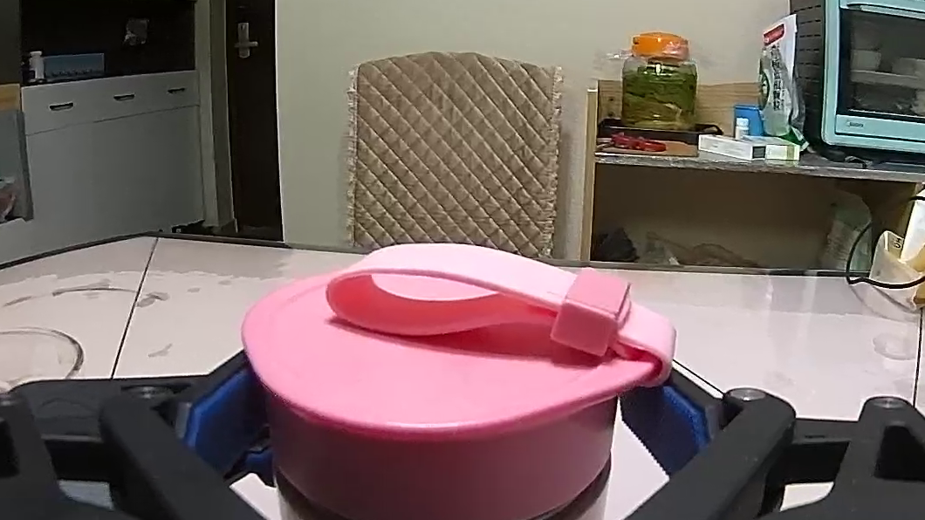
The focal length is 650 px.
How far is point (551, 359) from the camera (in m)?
0.119
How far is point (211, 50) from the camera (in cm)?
304.3
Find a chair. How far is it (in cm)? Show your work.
Position in the image: (452, 152)
Edge pixels: (345, 148), (560, 159)
Apparent size = sqrt((560 - 345)^2 + (159 - 148)^2) = 215 px
Actual size ≈ 42.1 cm
Depth = focal length * actual size / apparent size = 650 * 42.1 / 215 = 127.3 cm
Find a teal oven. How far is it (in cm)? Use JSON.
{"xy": [914, 82], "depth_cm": 92.4}
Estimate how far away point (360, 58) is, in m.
1.426
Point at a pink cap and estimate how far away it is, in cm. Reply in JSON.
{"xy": [443, 405], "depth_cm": 10.5}
